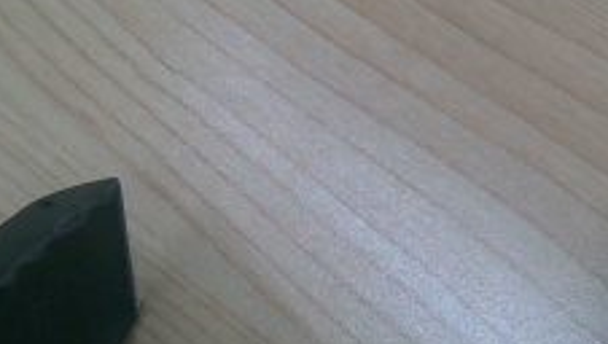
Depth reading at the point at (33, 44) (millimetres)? 127 millimeters.
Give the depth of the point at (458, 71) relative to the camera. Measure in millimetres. 114 millimeters.
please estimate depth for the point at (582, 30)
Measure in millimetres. 116 millimeters.
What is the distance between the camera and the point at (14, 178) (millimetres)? 113 millimeters.
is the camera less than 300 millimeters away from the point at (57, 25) Yep.
